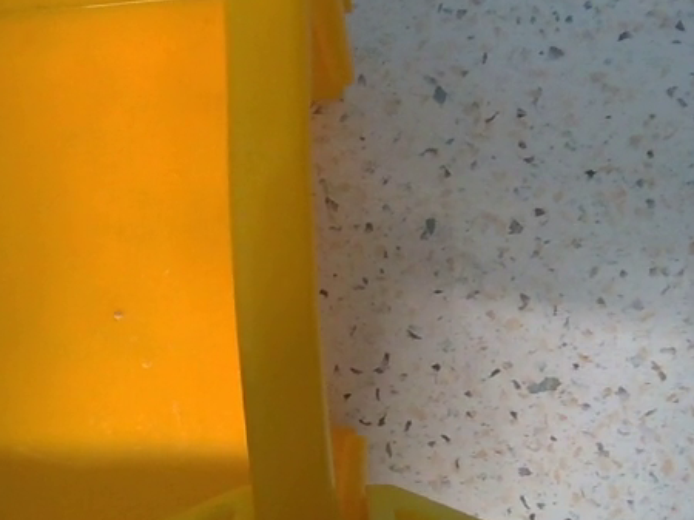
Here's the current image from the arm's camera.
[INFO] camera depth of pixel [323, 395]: 64 millimeters
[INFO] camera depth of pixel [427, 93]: 149 millimeters
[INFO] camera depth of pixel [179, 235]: 150 millimeters
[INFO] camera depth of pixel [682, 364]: 143 millimeters
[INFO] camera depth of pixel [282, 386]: 64 millimeters
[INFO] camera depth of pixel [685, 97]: 145 millimeters
